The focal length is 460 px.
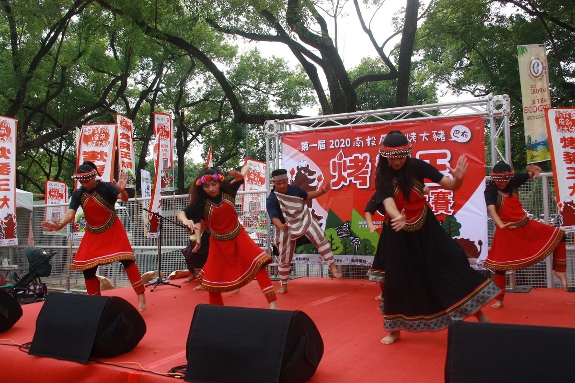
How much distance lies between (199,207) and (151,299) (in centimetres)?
237

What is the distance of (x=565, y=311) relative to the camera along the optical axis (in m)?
4.51

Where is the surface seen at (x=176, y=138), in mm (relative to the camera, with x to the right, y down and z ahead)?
(-5545, -2658, 22766)

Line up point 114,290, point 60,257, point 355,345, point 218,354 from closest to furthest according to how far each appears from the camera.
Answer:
point 218,354 → point 355,345 → point 114,290 → point 60,257

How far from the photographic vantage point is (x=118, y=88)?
19.6 metres

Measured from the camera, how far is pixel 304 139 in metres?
6.98

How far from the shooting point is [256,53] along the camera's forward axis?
69.8 feet

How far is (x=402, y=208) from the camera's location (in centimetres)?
341

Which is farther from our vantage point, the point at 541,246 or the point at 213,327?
the point at 541,246

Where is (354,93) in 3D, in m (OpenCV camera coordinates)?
(1.26, -1.82, 8.50)

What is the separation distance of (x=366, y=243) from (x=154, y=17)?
6916 millimetres

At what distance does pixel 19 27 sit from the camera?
13117 mm

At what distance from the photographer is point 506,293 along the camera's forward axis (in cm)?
561

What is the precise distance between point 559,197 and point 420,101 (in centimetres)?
1559

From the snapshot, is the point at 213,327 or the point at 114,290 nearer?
the point at 213,327

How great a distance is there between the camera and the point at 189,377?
269 centimetres

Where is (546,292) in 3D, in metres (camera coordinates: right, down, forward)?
(3.16, 1.24, 5.57)

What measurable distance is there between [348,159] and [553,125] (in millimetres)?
2621

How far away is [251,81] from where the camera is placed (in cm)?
2103

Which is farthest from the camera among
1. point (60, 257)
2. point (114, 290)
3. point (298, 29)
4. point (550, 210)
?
point (60, 257)

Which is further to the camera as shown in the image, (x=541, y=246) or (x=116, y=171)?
(x=116, y=171)

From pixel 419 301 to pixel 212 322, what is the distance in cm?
153

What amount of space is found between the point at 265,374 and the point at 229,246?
78.5 inches
